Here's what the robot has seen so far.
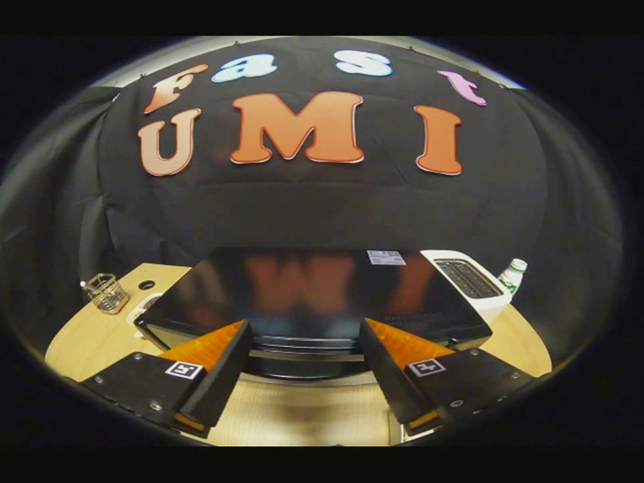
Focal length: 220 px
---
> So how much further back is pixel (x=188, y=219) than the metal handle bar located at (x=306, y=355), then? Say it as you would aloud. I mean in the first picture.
fifty-three centimetres
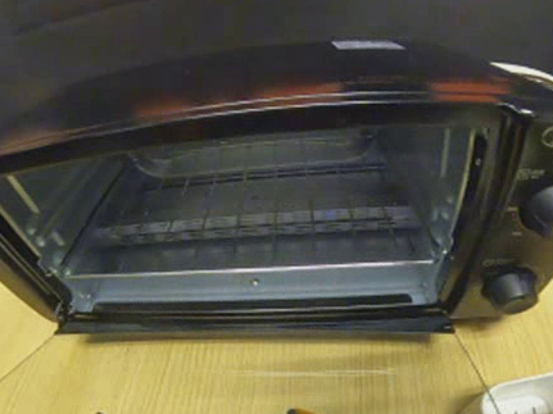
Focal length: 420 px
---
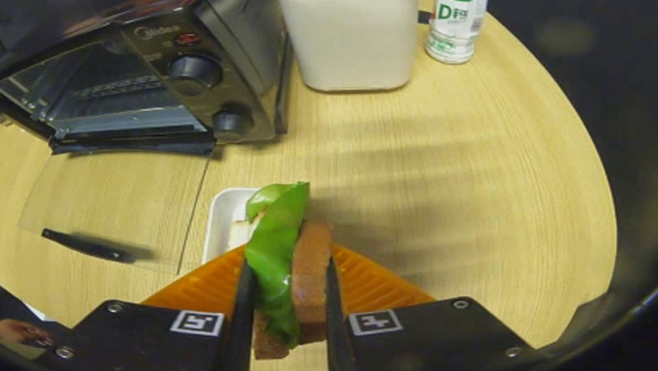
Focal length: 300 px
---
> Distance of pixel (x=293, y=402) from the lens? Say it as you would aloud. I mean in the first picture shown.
twenty-four centimetres
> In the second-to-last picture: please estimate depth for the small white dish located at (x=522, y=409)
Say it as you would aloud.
twenty-one centimetres
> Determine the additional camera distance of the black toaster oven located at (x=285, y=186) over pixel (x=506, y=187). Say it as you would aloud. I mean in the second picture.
twenty-two centimetres
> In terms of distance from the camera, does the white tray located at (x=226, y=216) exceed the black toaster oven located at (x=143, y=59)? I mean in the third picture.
yes
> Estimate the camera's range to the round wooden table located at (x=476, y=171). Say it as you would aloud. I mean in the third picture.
twenty-six centimetres
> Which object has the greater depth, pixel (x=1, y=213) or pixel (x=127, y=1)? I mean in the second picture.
pixel (x=127, y=1)
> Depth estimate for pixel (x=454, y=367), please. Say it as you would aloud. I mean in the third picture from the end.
seven centimetres
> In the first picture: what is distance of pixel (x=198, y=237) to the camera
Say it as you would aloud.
seventy-three centimetres
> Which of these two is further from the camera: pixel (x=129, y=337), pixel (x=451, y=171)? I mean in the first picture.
pixel (x=451, y=171)
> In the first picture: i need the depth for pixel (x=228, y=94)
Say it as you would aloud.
fifty-three centimetres
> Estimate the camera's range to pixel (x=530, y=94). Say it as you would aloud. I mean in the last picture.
twenty-eight centimetres
